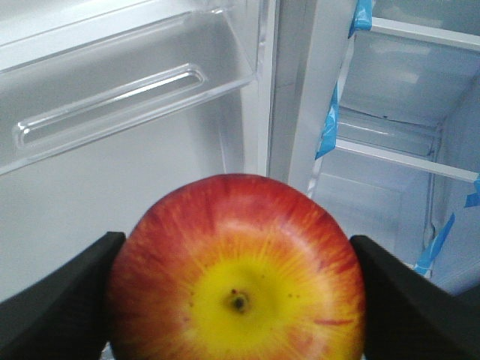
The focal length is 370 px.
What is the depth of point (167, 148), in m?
0.290
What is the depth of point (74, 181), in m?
0.271
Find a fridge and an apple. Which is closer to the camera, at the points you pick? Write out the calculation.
Fridge: at (202, 74), depth ≈ 23.8 cm
Apple: at (235, 269), depth ≈ 9.0 cm
Depths: 9.0 < 23.8
Closer: apple
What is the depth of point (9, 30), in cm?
17.4
